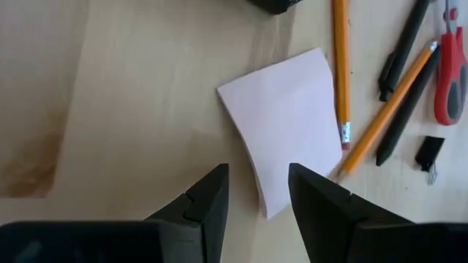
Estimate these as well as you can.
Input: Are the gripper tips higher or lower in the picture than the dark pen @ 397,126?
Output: lower
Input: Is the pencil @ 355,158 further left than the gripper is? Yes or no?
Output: no
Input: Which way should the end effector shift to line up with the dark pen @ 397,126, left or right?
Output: right
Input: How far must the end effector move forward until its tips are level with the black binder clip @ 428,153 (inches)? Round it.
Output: approx. 5 in
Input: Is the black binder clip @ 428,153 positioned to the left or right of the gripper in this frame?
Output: right
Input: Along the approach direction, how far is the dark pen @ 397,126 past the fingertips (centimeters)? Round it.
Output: approx. 9 cm
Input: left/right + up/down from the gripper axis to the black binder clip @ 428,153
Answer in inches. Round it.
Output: 8 in right; 2 in down
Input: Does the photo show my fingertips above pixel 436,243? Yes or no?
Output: yes
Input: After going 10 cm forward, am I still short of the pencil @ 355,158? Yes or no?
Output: no
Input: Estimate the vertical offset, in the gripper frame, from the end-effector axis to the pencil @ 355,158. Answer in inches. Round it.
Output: 1 in down
